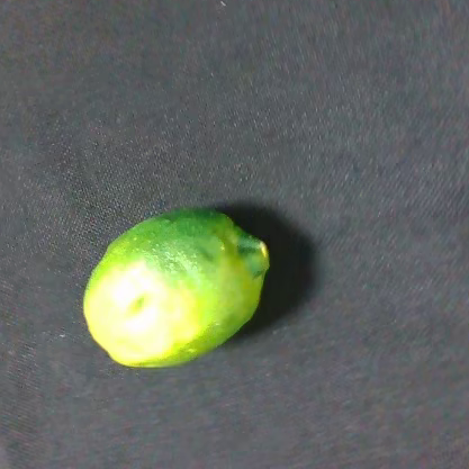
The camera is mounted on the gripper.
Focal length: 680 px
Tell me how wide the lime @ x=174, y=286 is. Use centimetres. 8 centimetres
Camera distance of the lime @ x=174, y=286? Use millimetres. Estimated at 271 millimetres.
